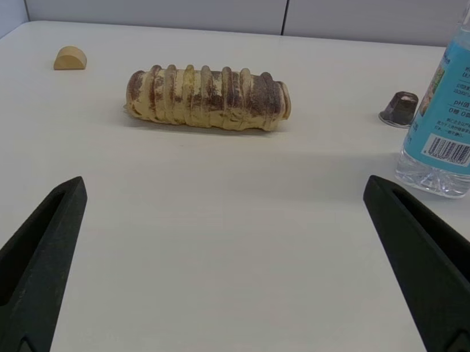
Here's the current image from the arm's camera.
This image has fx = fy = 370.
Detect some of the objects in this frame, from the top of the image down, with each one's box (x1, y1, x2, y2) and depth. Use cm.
1. wooden half-round block: [54, 46, 87, 70]; 43.5 cm
2. brown ridged cylinder: [126, 65, 291, 131]; 33.0 cm
3. brown coffee capsule: [378, 91, 418, 128]; 36.7 cm

